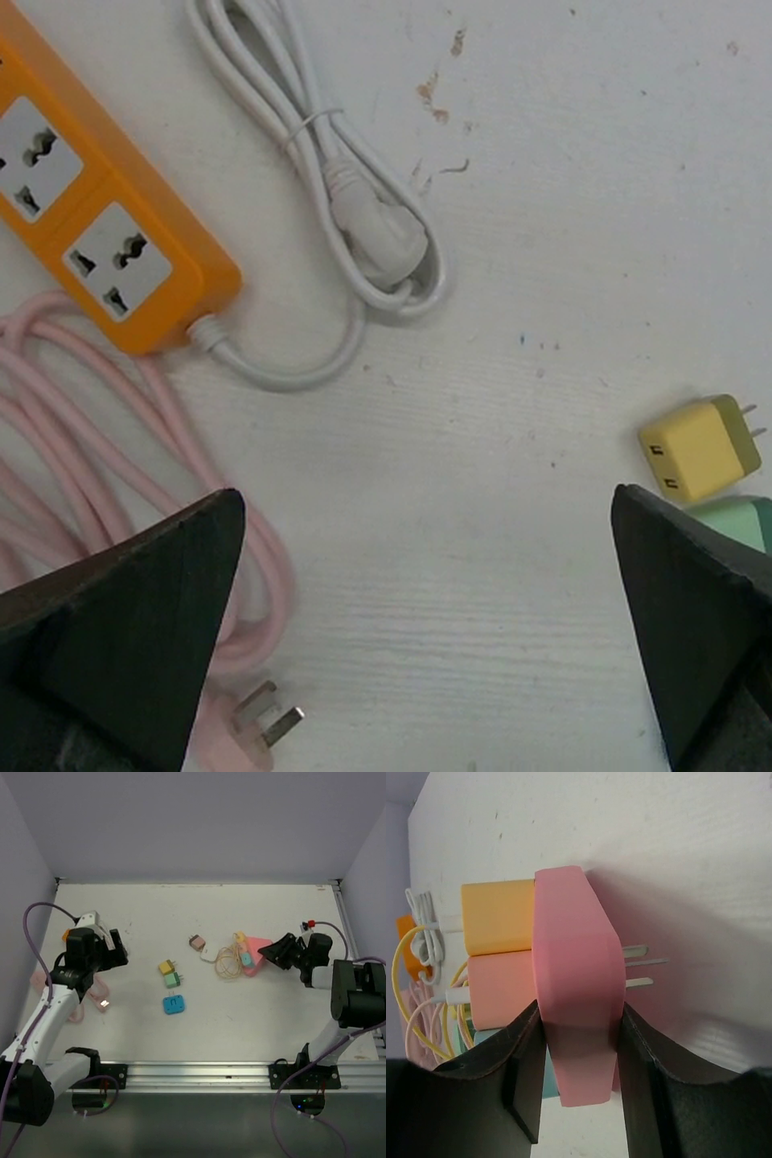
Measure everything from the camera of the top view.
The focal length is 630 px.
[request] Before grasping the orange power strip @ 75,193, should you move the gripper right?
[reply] no
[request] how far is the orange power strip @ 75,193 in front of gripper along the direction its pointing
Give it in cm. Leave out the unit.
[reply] 12.9
